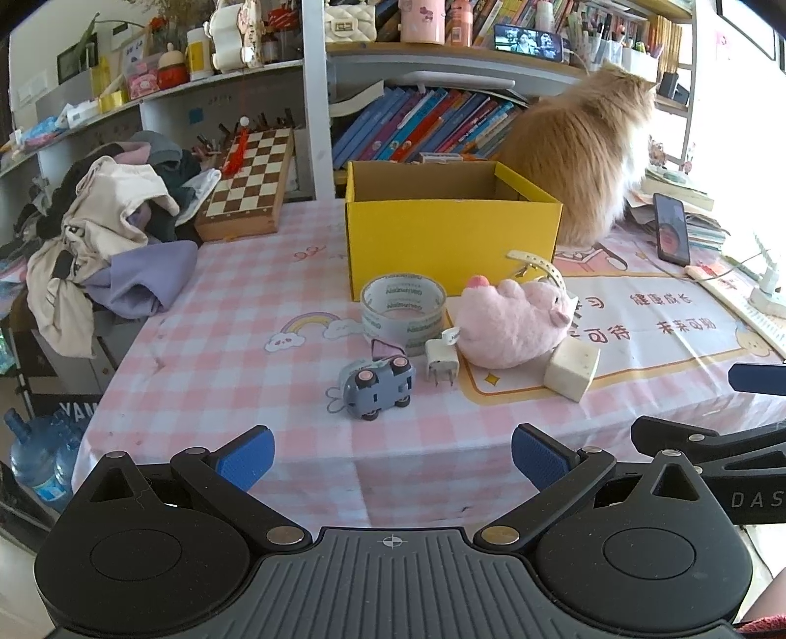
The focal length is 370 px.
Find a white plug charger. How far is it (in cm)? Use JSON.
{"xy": [442, 366], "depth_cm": 31.0}
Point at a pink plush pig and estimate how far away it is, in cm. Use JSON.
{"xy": [511, 320], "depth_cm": 28.6}
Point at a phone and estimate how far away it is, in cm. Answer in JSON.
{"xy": [670, 228], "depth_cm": 54.9}
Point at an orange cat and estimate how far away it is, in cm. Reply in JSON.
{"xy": [584, 162], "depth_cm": 49.3}
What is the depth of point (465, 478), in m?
0.292
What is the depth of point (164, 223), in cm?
48.6
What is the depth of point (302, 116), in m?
0.786
